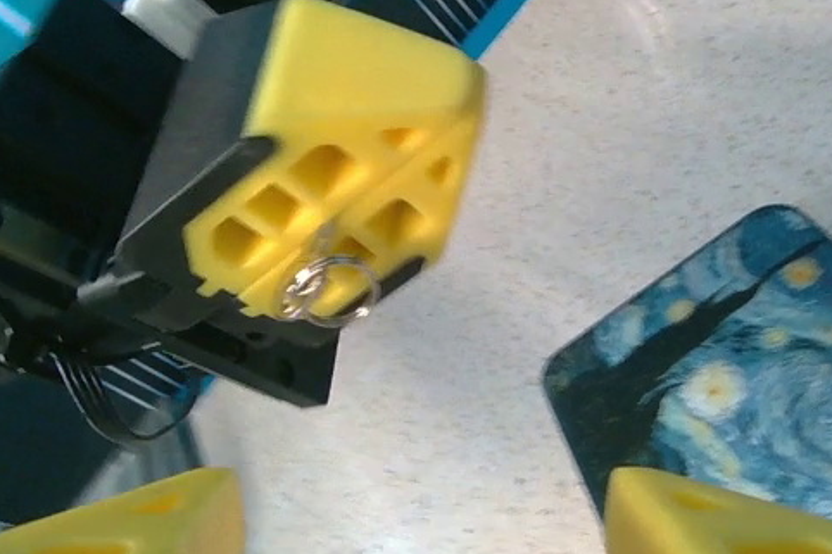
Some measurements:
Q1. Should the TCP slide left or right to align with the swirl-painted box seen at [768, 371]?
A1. Right

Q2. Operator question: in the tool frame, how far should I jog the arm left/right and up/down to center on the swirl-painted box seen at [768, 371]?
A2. Right: 12.4 cm / down: 7.1 cm

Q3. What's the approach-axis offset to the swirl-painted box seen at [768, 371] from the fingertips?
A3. 12.6 cm

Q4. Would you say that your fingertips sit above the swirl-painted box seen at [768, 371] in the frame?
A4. No

